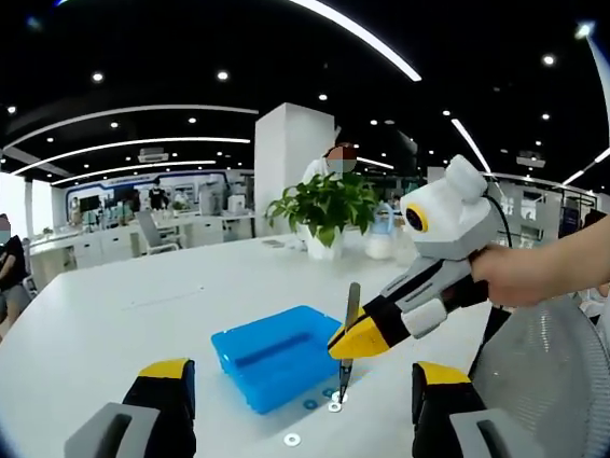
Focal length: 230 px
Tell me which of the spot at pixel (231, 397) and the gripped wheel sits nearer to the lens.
Not in the image
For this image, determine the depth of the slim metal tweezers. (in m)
About 0.188 m
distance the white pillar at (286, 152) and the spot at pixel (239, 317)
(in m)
About 2.884 m
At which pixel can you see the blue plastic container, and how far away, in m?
(271, 351), 0.305 m
